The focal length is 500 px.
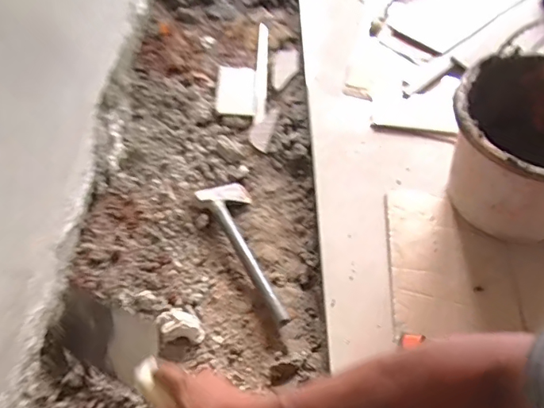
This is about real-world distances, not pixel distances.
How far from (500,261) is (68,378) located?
1.970 ft

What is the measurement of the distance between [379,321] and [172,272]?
0.30m

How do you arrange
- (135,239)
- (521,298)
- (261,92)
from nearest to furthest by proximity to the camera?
(521,298) < (135,239) < (261,92)

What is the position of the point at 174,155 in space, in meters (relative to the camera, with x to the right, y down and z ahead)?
(-0.172, -0.086, 0.872)

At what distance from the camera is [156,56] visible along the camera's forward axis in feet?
3.35

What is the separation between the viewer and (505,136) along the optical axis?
912 mm

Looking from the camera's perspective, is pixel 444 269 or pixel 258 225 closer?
pixel 444 269

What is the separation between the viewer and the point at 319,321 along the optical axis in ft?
2.27

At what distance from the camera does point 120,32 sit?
85.9 centimetres

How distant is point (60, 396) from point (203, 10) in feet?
2.87

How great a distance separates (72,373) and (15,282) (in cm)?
16.0

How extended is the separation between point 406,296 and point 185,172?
0.41 metres

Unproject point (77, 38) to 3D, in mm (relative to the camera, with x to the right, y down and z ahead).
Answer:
(-266, -226, 677)

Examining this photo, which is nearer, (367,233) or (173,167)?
(367,233)

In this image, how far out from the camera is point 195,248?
764 mm

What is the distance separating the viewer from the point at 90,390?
598 millimetres

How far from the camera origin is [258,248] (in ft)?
2.53

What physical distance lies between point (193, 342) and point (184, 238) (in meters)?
0.18

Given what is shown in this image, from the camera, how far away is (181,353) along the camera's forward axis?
63.6 centimetres

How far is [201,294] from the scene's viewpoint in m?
0.70

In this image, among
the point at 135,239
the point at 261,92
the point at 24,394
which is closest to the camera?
the point at 24,394

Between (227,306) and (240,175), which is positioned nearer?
(227,306)

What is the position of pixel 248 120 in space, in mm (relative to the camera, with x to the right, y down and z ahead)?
(-44, -158, 935)
